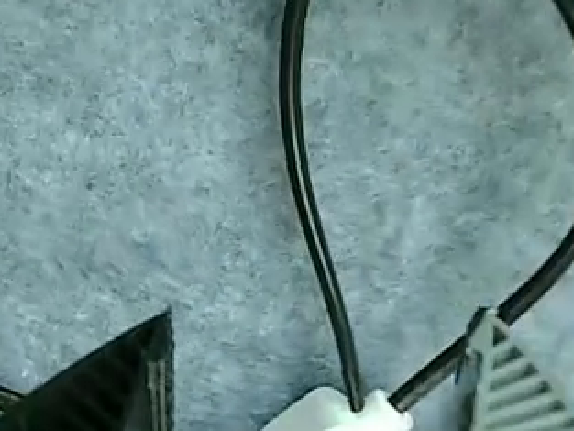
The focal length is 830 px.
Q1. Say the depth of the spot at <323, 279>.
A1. approx. 18.4 cm

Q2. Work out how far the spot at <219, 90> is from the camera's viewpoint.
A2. approx. 17.4 cm

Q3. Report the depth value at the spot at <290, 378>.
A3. approx. 19.5 cm

